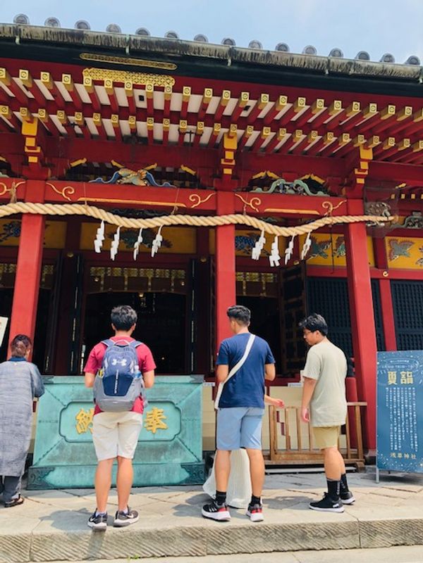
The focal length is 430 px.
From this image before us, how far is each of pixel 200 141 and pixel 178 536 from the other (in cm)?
505

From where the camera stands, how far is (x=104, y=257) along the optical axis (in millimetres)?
8430

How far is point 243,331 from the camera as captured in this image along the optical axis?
12.0 ft

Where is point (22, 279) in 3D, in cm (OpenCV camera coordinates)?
(-249, -2, 564)

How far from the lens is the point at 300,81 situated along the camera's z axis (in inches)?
203

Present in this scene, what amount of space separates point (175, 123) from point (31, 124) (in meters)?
1.87

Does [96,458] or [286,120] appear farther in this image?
[286,120]

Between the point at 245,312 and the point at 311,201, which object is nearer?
the point at 245,312

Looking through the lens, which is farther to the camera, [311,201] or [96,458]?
[311,201]

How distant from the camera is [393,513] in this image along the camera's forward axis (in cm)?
340

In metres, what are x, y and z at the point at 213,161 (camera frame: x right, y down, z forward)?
(0.04, -1.79, 6.36)

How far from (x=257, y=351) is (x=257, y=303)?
731 cm

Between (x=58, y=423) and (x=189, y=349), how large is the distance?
3777 millimetres

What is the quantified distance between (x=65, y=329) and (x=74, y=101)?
424cm

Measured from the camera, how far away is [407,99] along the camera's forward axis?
537cm

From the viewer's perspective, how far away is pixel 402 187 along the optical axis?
7.12 meters

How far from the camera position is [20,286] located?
5617mm

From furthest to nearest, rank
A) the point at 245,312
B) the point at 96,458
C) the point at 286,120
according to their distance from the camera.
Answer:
the point at 286,120
the point at 96,458
the point at 245,312

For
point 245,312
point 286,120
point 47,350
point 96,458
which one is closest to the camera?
point 245,312

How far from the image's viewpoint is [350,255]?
21.1 ft

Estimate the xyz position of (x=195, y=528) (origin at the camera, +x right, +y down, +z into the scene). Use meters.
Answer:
(-0.11, 1.76, 3.04)

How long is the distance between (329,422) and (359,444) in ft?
7.59

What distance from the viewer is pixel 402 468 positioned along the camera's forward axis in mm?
4633
